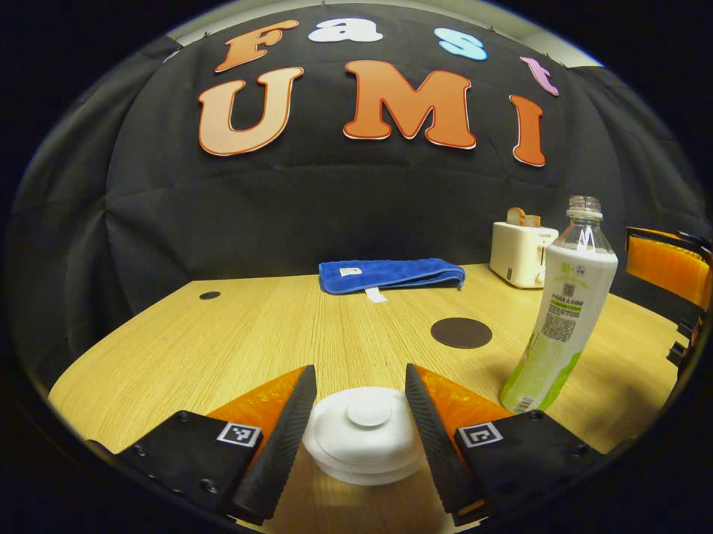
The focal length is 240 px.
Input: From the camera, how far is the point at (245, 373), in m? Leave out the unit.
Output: 0.251
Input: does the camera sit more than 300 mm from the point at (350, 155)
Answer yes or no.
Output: Yes.
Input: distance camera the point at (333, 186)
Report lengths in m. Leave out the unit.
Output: 0.578
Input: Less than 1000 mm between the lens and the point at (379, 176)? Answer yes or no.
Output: Yes.
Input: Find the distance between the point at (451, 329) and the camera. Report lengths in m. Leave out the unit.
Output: 0.345
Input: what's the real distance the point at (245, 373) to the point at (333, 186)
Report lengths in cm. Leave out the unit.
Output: 51.5
